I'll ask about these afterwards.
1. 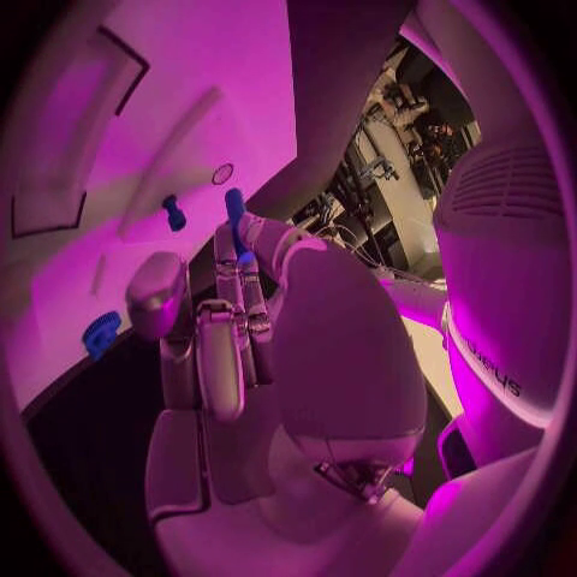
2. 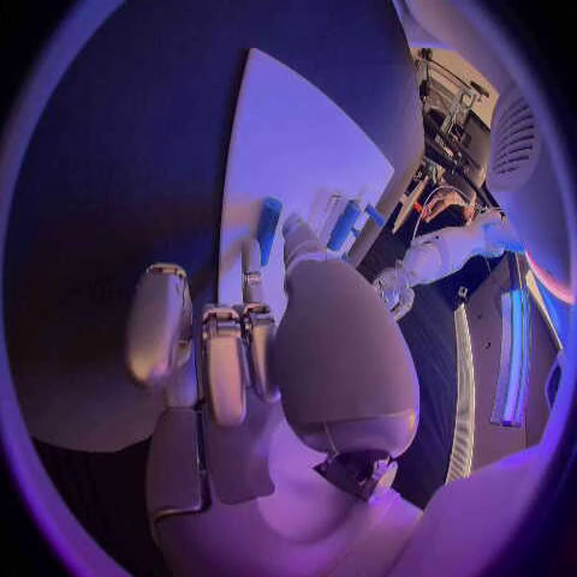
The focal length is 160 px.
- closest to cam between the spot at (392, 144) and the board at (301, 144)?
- the board at (301, 144)
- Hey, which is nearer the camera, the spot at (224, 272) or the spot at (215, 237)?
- the spot at (215, 237)
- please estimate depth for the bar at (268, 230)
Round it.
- 5 in
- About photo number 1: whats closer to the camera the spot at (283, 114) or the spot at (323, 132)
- the spot at (283, 114)
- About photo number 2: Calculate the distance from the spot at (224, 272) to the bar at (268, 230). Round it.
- 2 in
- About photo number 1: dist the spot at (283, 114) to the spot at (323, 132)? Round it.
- 4 in
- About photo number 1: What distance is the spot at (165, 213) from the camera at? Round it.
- 4 in
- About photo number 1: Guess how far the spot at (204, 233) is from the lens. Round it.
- 8 in
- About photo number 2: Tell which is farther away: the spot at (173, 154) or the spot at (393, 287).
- the spot at (393, 287)
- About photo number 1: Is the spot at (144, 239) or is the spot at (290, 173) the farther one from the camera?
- the spot at (290, 173)
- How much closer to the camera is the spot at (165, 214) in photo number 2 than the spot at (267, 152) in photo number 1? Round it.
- 3 in
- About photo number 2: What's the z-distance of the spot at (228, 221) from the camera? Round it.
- 4 in
